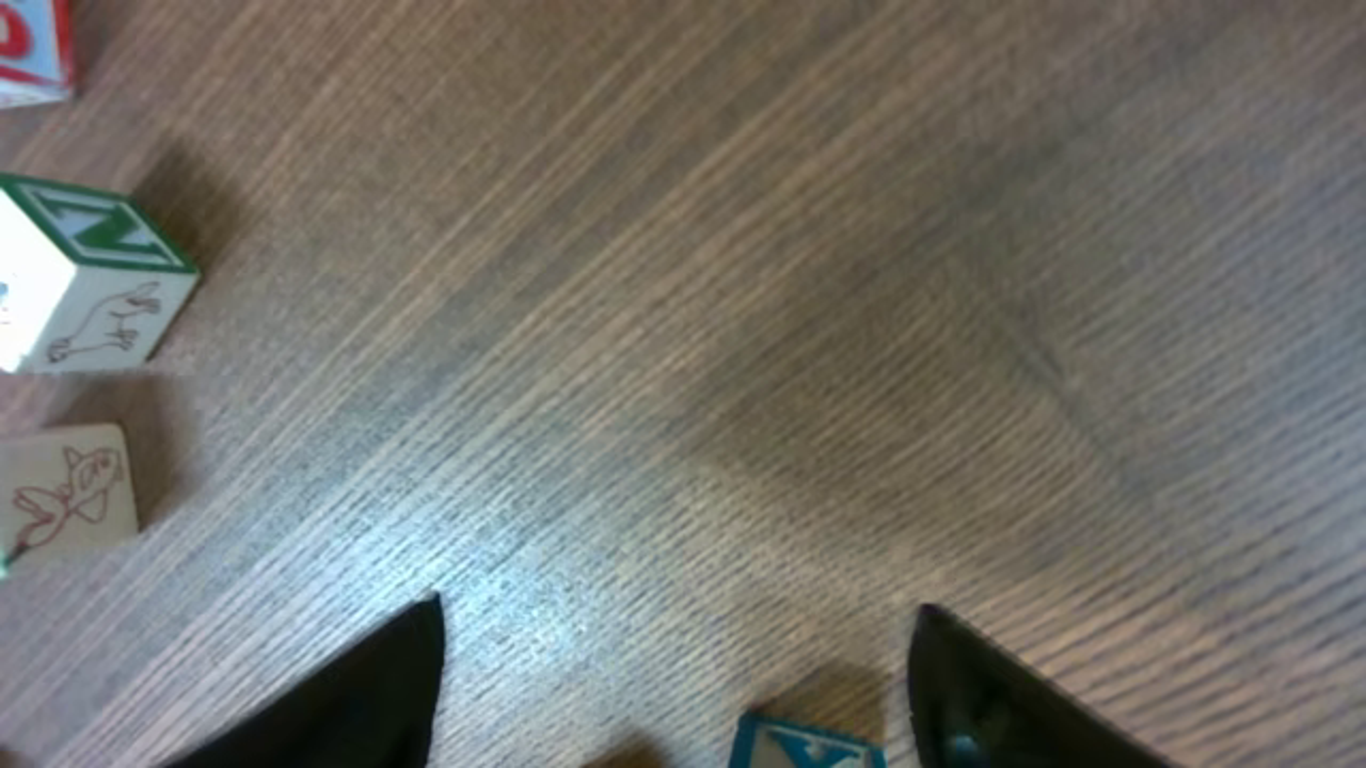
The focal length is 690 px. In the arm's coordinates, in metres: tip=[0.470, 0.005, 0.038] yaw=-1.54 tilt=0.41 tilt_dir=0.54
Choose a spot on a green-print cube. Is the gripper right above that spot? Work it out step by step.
Green-print cube: at (97, 276)
Where the gripper would land: (724, 536)
Gap right in the image ≈ -0.127 m
Gap up in the image ≈ 0.052 m
Image right, in the arm's axes = (cos(yaw), sin(yaw)) = (cos(-1.54), sin(-1.54)) = (0.031, -1.000)
Image up, in the arm's axes = (-sin(yaw), cos(yaw)) = (1.000, 0.031)
Move = gap right × image right + gap up × image up = -0.127 × (0.031, -1.000) + 0.052 × (1.000, 0.031) = (0.048, 0.129) m
New position = tip + move = (0.470, 0.005) + (0.048, 0.129) = (0.518, 0.134) m
Distance to move = √(0.048² + 0.129²) = 0.138 m
Lined up (within 0.02 m)? 0.138 ≥ 0.02, so no
